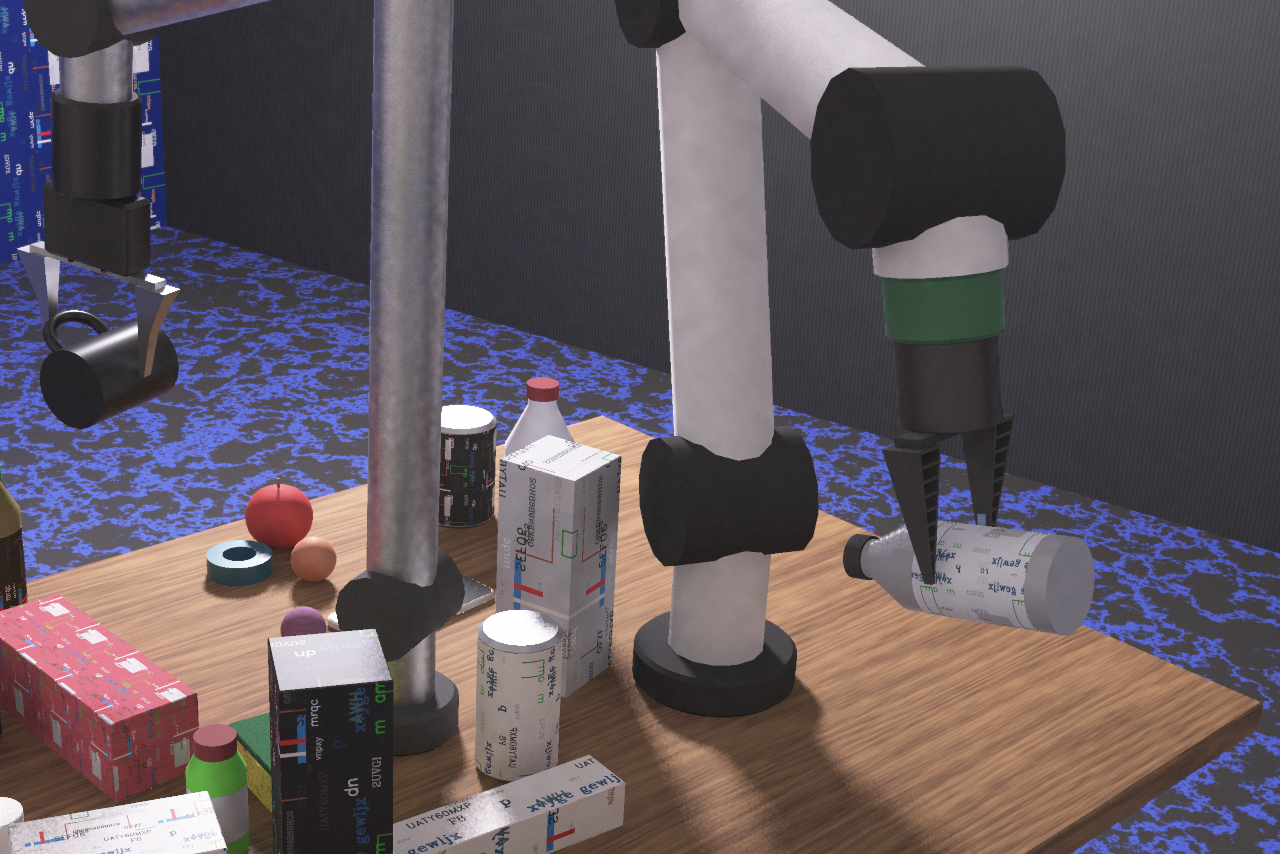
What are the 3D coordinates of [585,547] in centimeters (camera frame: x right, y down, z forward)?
(-4.5, 10.0, 148.9)

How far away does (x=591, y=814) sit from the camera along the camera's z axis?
4.347 ft

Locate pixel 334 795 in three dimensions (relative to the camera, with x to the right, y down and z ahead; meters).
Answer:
(-0.194, 0.234, 1.137)

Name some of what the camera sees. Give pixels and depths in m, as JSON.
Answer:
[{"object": "can", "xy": [517, 694], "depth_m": 1.363}]

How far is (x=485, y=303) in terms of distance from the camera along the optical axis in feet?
16.163

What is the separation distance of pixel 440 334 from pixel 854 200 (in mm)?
377

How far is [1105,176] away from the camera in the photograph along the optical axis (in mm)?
3770

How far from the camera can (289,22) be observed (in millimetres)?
5086

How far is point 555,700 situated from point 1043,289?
9.051 ft

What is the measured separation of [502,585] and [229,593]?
11.98 inches

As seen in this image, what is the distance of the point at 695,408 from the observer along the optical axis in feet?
4.799

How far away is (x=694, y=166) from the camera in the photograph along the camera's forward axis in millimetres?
1437

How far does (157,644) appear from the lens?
1572 mm

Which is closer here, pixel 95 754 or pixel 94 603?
pixel 95 754

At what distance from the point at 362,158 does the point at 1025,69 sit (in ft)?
13.520

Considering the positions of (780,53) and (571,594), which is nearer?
(780,53)

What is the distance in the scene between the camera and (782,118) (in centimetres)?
420.3

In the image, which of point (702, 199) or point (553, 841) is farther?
point (702, 199)
